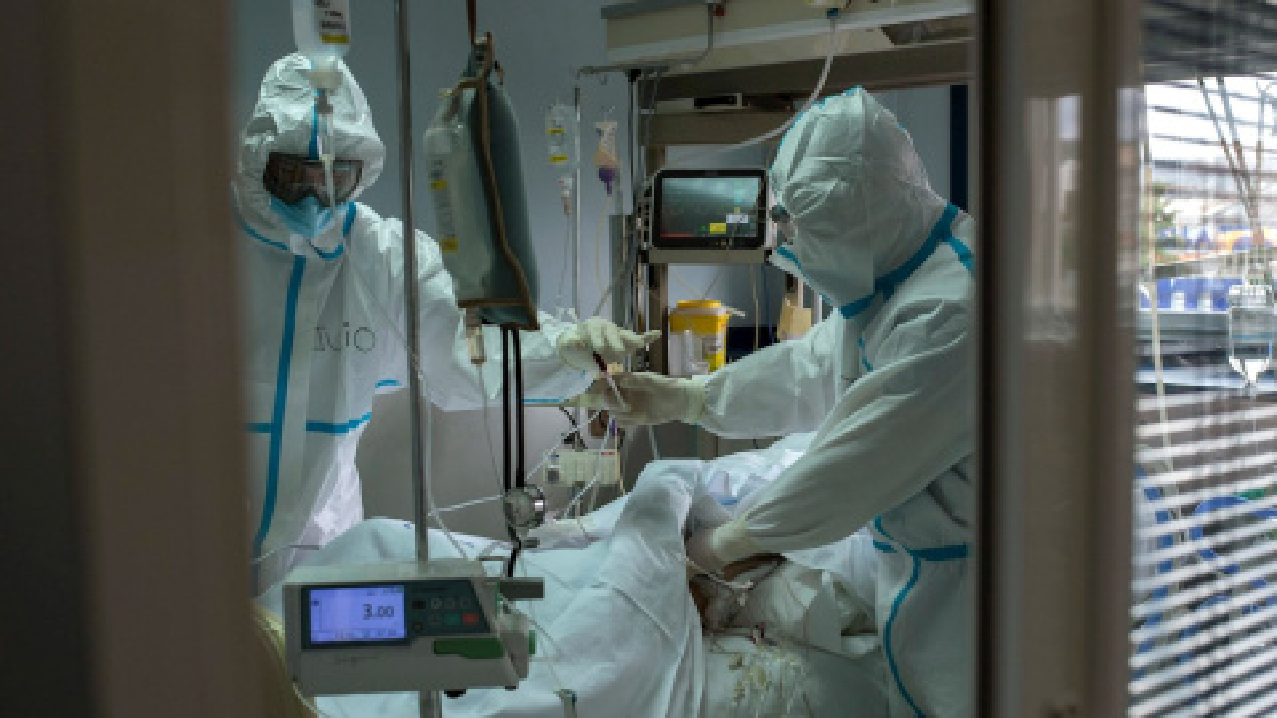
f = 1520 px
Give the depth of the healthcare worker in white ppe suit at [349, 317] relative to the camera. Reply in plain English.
3.05 m or so.
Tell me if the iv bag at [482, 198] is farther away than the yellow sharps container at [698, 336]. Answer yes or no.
no
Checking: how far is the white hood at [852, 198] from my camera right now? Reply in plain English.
That's 2.64 m.
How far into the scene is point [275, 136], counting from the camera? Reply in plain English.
I'd say 2.75 m.
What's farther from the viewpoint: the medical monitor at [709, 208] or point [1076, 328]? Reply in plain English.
The medical monitor at [709, 208], it's more distant.
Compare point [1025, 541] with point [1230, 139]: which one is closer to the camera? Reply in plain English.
Point [1025, 541] is closest.
